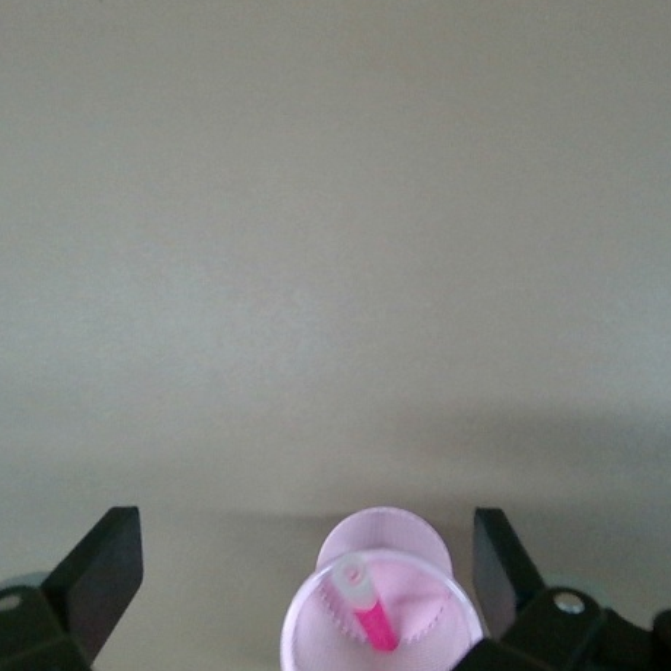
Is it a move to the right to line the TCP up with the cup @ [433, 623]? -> Yes.
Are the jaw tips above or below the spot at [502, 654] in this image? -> Above.
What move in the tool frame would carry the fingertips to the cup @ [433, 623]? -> 2.5 in to the right, 4.8 in down, 5.9 in forward.
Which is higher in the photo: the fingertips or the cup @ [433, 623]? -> The fingertips.
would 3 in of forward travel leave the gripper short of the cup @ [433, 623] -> Yes.
